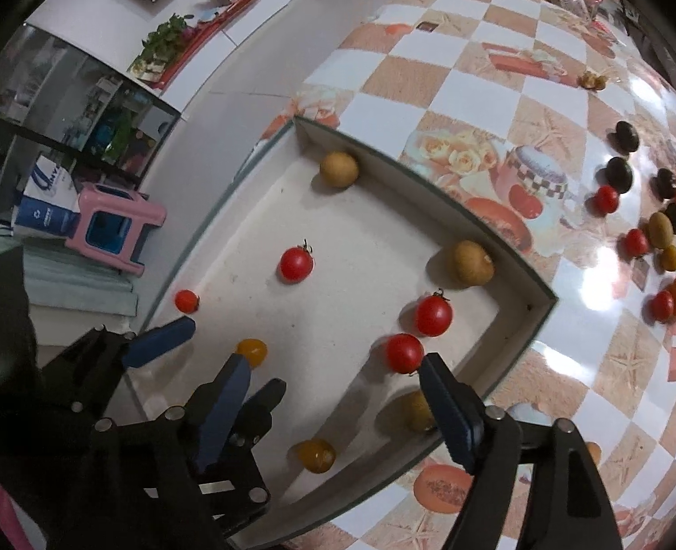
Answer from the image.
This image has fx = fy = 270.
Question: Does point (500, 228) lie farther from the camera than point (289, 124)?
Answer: Nope.

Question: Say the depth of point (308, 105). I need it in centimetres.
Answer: 22.1 cm.

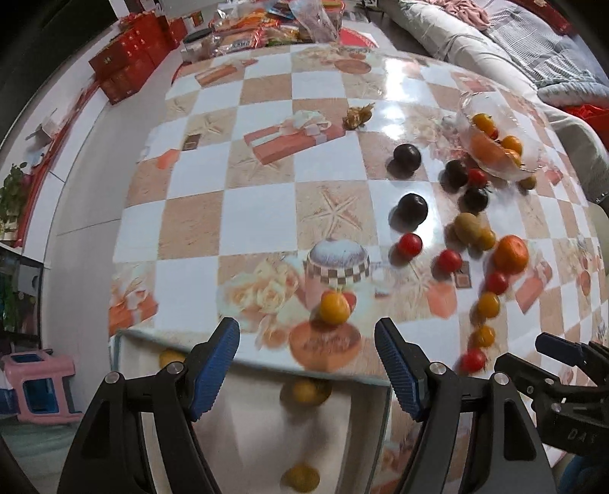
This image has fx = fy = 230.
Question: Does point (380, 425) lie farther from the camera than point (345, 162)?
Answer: Nope.

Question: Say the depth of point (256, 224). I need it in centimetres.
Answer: 19.4 cm.

